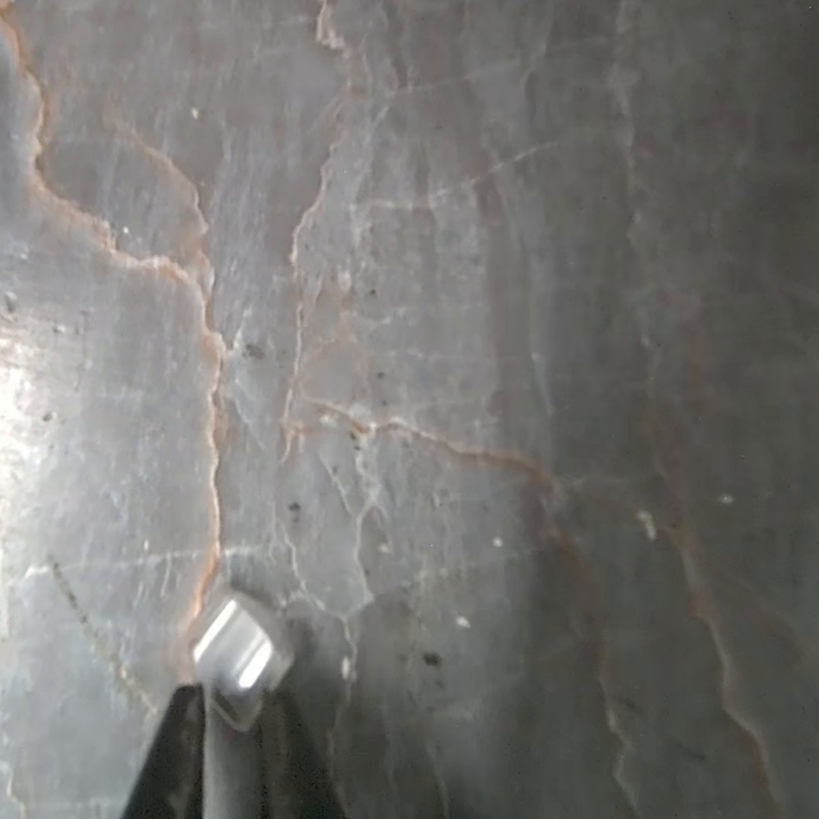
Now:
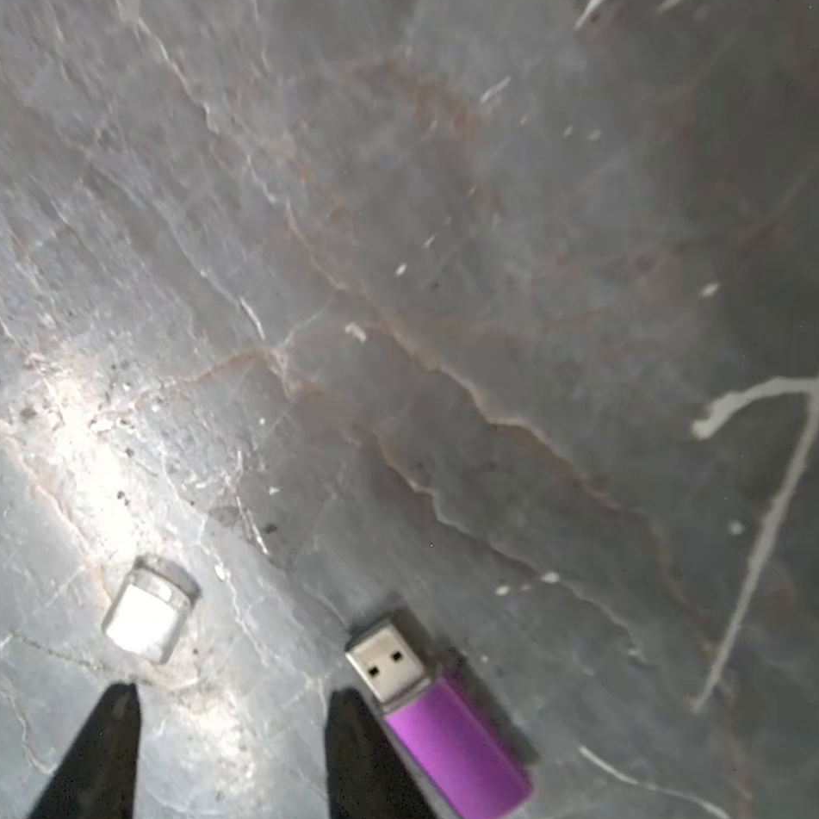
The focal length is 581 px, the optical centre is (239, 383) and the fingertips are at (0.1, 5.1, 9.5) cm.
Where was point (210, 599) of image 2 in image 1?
[314, 692]
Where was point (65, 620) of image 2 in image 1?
[128, 596]
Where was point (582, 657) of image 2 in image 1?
out of view
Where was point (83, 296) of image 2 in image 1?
[399, 286]
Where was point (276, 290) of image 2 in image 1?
[595, 427]
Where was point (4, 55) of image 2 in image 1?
[477, 23]
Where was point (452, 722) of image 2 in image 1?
out of view
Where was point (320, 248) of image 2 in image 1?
[662, 421]
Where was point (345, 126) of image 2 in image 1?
[753, 333]
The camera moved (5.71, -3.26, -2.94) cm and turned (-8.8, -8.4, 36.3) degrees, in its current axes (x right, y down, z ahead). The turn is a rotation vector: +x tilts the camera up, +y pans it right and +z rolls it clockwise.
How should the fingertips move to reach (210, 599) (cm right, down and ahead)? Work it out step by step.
Match in image 1: (314, 692)
Lens distortion: small
Corrected for the turn = (314, 692) rotated by (8.8, 8.4, -36.3) degrees = (533, 476)
Shift in x = 533 - 210 = 323 px
Pixels from centre = 533 - 239 = 294 px
Depth = (focal length × move right - pixels from centre × move ahead) / shift = (581 × 5.71 - 294 × (-2.94)) / 323 = (3317.51 - (-864.36)) / 323 = 4181.87 / 323 = 12.9 cm
Right of the camera ≈ -0.6 cm
Down from the camera ≈ 4.5 cm
From the fingertips = (right, down, depth) - fingertips = (-0.6, 4.5, 12.9) - (0.1, 5.1, 9.5) = (-0.7, -0.6, 3.4) cm
If I closed now, would that point be between the fingertips? no
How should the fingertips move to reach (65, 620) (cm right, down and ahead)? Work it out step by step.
Match in image 1: (128, 596)
Lens distortion: small
Corrected for the turn = (128, 596) rotated by (8.8, 8.4, -36.3) degrees = (326, 502)
Shift in x = 326 - 65 = 261 px
Pixels from centre = 326 - 239 = 87 px
Depth = (focal length × move right - pixels from centre × move ahead) / shift = (581 × 5.71 - 87 × (-2.94)) / 261 = (3317.51 - (-255.78)) / 261 = 3573.29 / 261 = 13.7 cm
Right of the camera ≈ -4.1 cm
Down from the camera ≈ 5.2 cm
From the fingertips = (right, down, depth) - fingertips = (-4.1, 5.2, 13.7) - (0.1, 5.1, 9.5) = (-4.2, 0.1, 4.2) cm
If I closed now, would that point be between the fingertips? no
